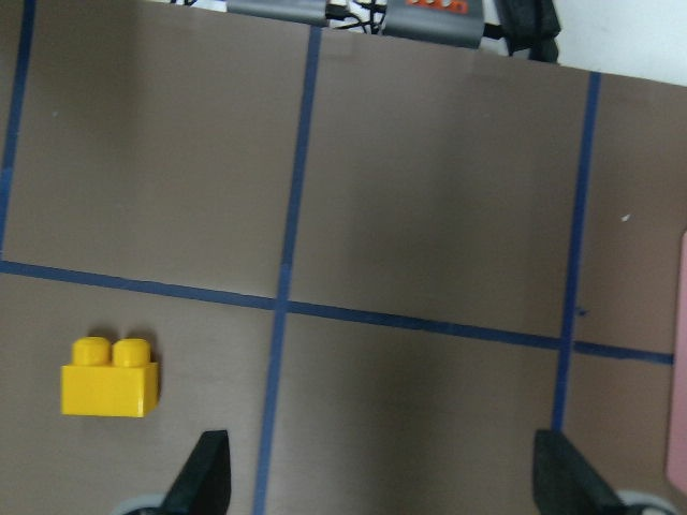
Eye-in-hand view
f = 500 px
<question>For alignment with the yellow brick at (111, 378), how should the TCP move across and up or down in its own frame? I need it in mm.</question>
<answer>194 mm left; 58 mm down</answer>
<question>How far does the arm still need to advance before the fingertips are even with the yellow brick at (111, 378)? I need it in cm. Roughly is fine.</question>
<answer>21 cm</answer>
